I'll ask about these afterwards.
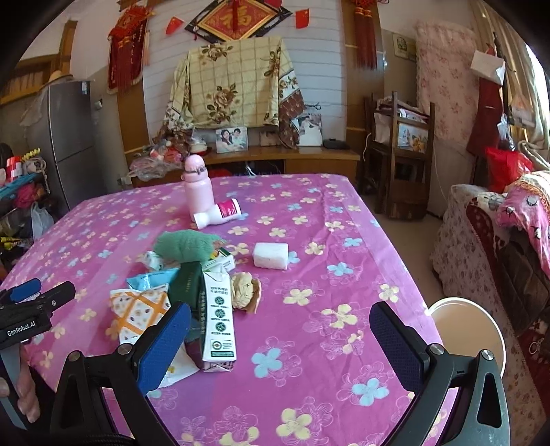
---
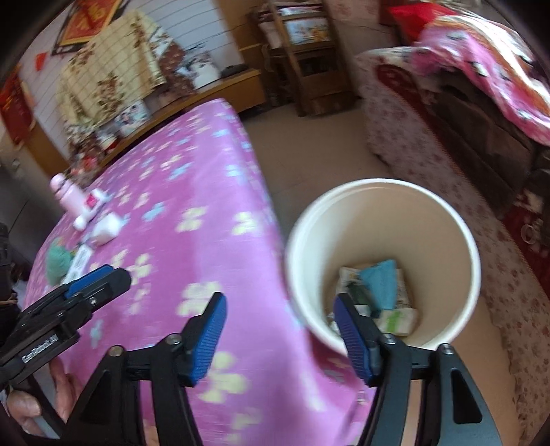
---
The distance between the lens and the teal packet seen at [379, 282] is 40.9cm.
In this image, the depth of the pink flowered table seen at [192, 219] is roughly 24.0cm.
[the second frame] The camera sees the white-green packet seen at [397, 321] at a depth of 32.9cm.
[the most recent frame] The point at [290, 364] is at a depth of 13.1cm.
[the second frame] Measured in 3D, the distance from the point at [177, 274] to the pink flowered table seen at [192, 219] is 7.2cm.
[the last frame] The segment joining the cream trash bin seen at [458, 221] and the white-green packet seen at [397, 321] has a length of 21.0cm.
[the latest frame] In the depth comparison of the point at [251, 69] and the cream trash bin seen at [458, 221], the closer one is the cream trash bin seen at [458, 221].
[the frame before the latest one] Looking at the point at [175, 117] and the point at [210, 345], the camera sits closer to the point at [210, 345].
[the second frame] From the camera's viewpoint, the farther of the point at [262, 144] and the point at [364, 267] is the point at [262, 144].
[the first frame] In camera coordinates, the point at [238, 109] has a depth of 137.6cm.
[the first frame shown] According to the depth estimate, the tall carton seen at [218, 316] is 22.0cm from the camera.
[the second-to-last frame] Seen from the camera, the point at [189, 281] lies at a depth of 25.7cm.
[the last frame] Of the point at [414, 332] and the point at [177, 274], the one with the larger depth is the point at [414, 332].
